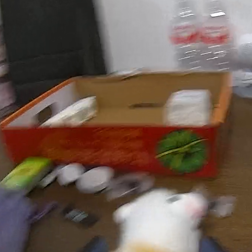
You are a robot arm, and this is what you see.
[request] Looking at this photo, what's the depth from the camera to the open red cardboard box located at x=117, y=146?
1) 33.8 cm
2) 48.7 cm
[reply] 1)
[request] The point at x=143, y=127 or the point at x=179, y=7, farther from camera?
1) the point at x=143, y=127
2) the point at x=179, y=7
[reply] 2)
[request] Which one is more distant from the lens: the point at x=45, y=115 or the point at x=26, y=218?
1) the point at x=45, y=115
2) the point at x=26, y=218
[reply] 1)
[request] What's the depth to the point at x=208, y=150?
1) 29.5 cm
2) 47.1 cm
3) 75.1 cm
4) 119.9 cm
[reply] 1)
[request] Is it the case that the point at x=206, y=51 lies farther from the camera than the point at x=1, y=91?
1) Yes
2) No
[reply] 2)
